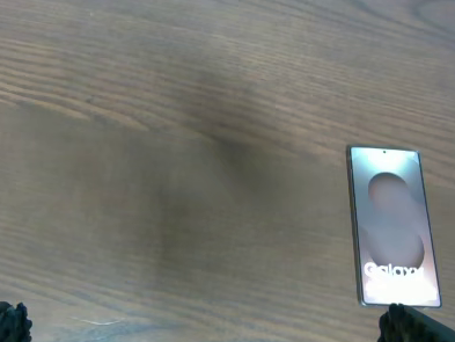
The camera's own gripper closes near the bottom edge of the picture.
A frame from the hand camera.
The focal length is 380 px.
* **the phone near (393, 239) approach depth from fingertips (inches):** 10
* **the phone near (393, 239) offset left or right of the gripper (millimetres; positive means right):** 189
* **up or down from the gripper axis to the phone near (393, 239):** down
